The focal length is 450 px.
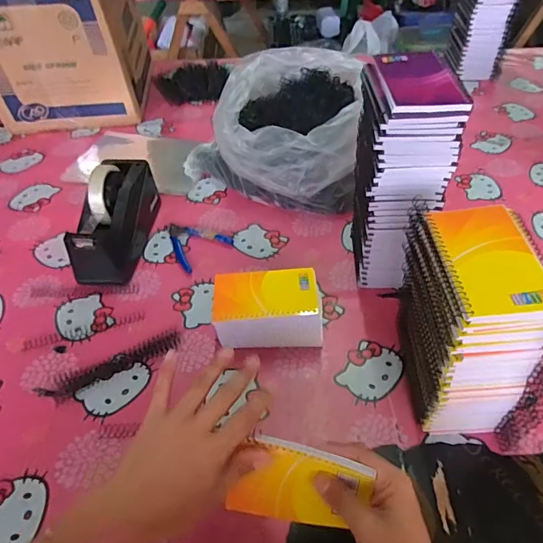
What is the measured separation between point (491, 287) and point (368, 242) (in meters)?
0.235

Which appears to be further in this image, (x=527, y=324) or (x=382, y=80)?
(x=382, y=80)

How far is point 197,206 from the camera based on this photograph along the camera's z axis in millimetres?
821

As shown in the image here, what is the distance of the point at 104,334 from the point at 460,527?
493mm

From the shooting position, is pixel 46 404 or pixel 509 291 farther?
pixel 46 404

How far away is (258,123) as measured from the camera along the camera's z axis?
0.779 m

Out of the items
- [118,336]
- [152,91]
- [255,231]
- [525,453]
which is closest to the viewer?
[525,453]

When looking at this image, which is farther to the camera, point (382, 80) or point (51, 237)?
point (51, 237)

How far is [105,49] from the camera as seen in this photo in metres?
0.938

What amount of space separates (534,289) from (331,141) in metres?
0.429

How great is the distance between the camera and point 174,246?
747 mm

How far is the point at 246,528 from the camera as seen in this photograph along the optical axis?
454mm

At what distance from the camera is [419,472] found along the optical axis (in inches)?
18.57

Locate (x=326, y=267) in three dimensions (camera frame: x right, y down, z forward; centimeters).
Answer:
(8.7, -0.6, 68.8)

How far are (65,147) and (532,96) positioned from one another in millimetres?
1082

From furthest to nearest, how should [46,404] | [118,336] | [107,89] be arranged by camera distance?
[107,89] > [118,336] > [46,404]

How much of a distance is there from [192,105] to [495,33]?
74.1cm

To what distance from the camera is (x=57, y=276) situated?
2.380 feet

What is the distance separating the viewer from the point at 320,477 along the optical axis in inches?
15.51

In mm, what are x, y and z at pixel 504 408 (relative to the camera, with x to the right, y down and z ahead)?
(242, 142, 448)

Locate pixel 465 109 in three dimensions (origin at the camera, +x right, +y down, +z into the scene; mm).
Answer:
(199, -165, 443)

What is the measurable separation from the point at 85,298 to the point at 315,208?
0.387 meters

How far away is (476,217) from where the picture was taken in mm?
419
